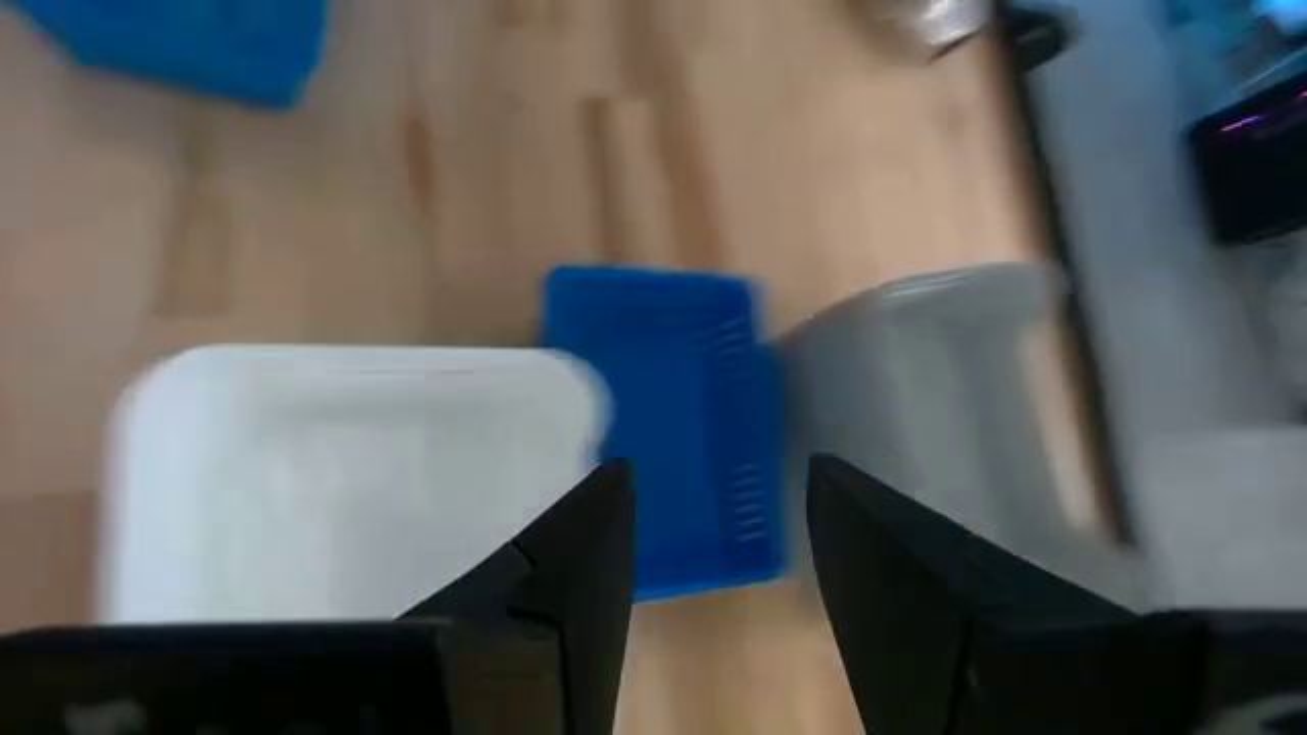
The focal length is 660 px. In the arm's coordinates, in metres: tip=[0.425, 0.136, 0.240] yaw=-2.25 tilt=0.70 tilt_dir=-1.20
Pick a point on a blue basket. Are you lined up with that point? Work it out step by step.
Blue basket: at (233, 50)
Going straight down, the gripper lands at: (495, 512)
Error right in the picture ≈ -0.131 m
Error up in the picture ≈ 0.195 m
Picture right, in the arm's axes = (cos(yaw), sin(yaw)) = (cos(-2.25), sin(-2.25)) = (-0.628, -0.778)
Picture up, in the arm's axes = (-sin(yaw), cos(yaw)) = (0.778, -0.628)
Move = error right × picture right + error up × picture up = -0.131 × (-0.628, -0.778) + 0.195 × (0.778, -0.628) = (0.234, -0.021) m
Target = tip + move = (0.425, 0.136) + (0.234, -0.021) = (0.659, 0.115) m
Distance to move = √(0.234² + (-0.021)²) = 0.235 m
Lined up (within 0.02 m)? 0.235 ≥ 0.02, so no
